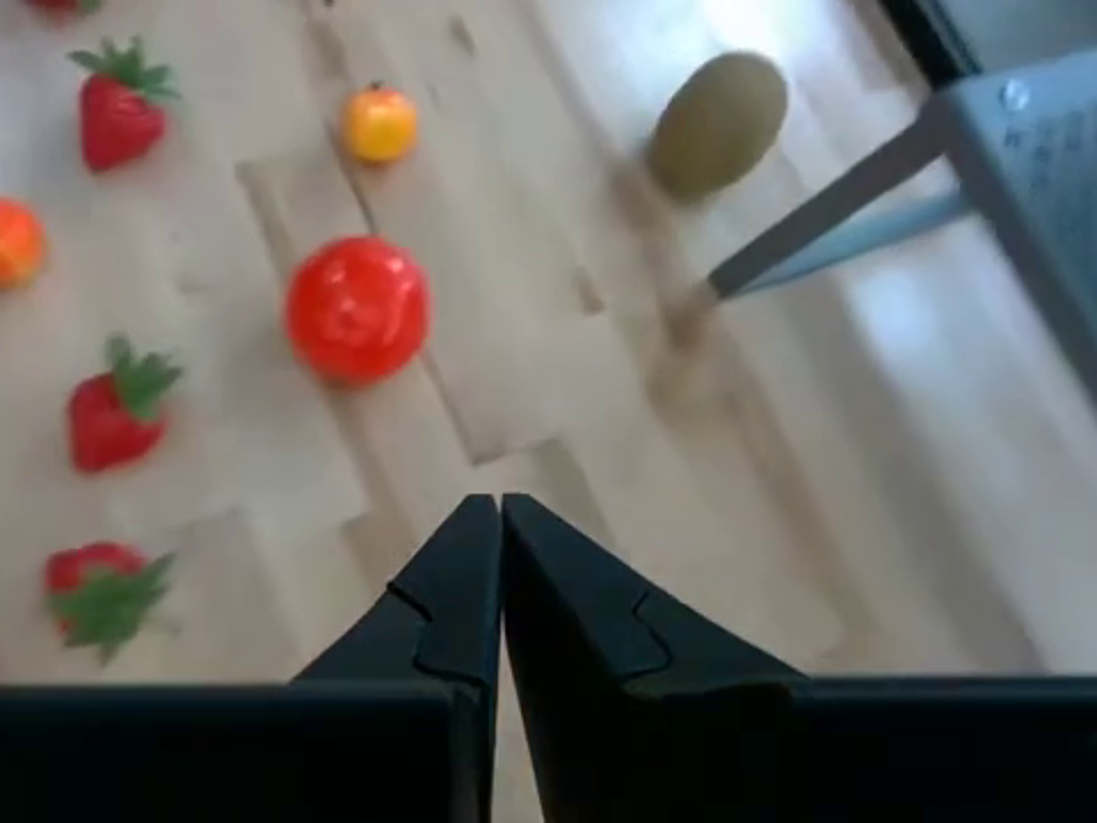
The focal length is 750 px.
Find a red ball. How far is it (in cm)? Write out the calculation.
Pixel: (359, 286)
Endpoints: (306, 361), (408, 259)
Size in pixels = √((408 - 306)² + (361 - 259)²) = 144 px
Actual size ≈ 5.2 cm
Distance from the camera = focal length · actual size / size in pixels = 750 · 5.2 / 144 = 27.1 cm
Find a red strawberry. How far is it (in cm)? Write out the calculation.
Pixel: (115, 414)
Endpoints: (90, 472), (145, 354)
Size in pixels = √((145 - 90)² + (472 - 354)²) = 130 px
Actual size ≈ 4.5 cm
Distance from the camera = focal length · actual size / size in pixels = 750 · 4.5 / 130 = 26.0 cm
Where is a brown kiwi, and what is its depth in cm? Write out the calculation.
Pixel: (725, 113)
Endpoints: (664, 187), (774, 64)
Size in pixels = √((774 - 664)² + (187 - 64)²) = 165 px
Actual size ≈ 7.2 cm
Distance from the camera = focal length · actual size / size in pixels = 750 · 7.2 / 165 = 32.7 cm
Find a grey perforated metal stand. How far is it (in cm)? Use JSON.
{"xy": [1054, 133], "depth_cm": 23.3}
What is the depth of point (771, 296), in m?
0.361
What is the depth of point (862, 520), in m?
0.336
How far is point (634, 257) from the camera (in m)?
0.347
